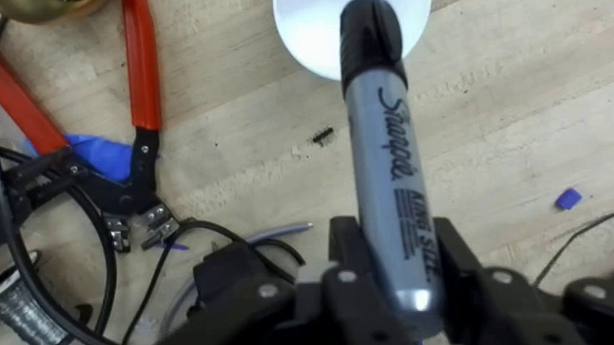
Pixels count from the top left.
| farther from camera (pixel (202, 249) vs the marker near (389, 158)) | Pixel (202, 249) |
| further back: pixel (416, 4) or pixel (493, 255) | Pixel (493, 255) |
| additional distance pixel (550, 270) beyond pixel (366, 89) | 24.4 centimeters |
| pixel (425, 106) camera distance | 36.7 centimeters |
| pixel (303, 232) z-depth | 39.2 centimeters |
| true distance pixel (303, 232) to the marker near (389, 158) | 23.3 centimeters |
